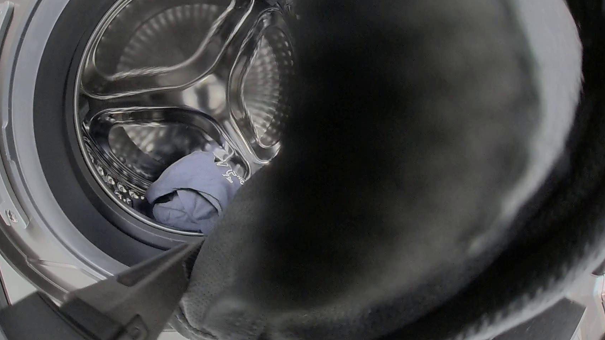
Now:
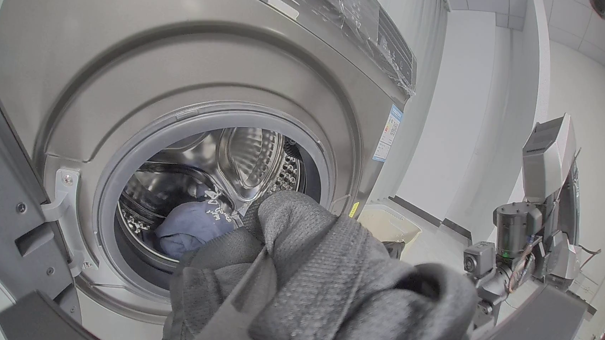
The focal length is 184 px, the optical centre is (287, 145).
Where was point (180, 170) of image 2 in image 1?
[182, 119]
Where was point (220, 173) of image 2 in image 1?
[232, 125]
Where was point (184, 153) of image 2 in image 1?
[186, 93]
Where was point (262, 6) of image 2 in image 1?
out of view
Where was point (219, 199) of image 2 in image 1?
[231, 161]
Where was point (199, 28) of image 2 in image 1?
out of view
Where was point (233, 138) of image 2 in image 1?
[246, 78]
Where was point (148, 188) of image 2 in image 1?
[142, 148]
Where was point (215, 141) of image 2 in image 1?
[224, 83]
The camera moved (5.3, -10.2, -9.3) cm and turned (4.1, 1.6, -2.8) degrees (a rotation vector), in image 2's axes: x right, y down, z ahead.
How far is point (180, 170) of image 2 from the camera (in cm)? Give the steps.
Same point in image 1: (182, 119)
Lens distortion: too large to triangulate
Depth: about 44.5 cm
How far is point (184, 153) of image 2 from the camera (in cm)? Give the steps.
Same point in image 1: (186, 93)
Lens distortion: too large to triangulate
Depth: about 42.7 cm
